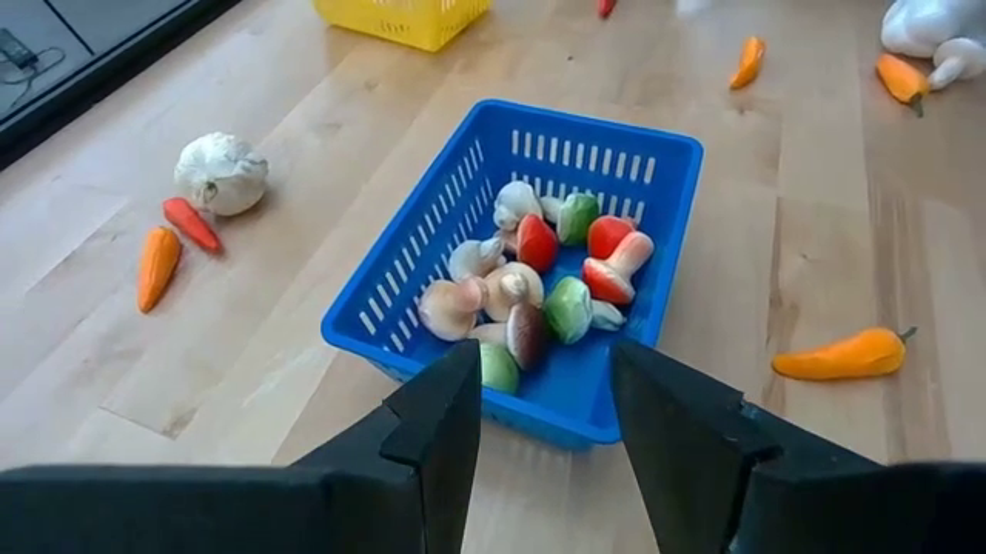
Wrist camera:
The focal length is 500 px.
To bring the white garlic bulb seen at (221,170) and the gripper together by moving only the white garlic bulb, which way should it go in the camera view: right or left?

right

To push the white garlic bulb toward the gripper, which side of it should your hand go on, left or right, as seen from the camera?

left

